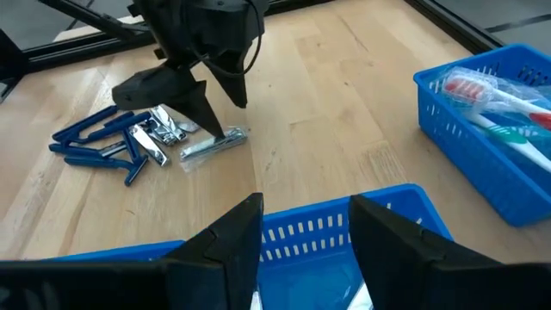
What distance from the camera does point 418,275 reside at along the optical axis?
0.061 meters

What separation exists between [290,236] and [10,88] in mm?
613

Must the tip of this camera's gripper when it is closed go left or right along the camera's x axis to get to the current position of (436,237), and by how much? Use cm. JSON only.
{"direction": "right", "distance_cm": 2.9}

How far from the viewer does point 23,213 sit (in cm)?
30.2

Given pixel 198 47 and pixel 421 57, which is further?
pixel 421 57

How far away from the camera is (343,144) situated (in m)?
0.292

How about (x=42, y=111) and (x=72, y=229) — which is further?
(x=42, y=111)

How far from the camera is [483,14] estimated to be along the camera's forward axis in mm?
2001

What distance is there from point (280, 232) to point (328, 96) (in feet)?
0.684

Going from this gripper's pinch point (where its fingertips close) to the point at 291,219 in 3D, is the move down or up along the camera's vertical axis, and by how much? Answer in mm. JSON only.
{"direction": "down", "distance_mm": 23}

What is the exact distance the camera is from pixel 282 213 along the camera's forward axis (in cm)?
18.5

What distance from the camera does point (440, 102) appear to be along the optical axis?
9.08 inches

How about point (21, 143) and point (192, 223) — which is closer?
point (192, 223)

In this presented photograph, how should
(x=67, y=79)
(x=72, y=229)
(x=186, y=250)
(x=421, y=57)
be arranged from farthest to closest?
1. (x=67, y=79)
2. (x=421, y=57)
3. (x=72, y=229)
4. (x=186, y=250)

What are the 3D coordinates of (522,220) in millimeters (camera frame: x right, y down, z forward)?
(176, 45, 198)

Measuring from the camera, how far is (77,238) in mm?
268

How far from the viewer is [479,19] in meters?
1.958

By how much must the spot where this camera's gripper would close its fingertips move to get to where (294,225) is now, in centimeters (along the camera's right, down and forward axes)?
(0.1, 2.8, 8.0)

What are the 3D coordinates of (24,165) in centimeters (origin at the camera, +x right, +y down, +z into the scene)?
(-32.5, 1.1, 35.4)

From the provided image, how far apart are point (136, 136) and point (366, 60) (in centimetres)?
31.8

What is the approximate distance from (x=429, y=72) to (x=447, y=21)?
0.205 meters

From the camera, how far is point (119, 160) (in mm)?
315

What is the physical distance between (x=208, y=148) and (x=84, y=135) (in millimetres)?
194

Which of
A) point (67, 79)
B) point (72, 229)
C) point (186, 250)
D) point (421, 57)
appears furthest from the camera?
point (67, 79)

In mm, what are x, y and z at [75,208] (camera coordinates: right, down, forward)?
(-215, 55, 294)

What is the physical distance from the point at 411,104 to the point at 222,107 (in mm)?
230

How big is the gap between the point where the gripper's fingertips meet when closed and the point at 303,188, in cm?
15.7
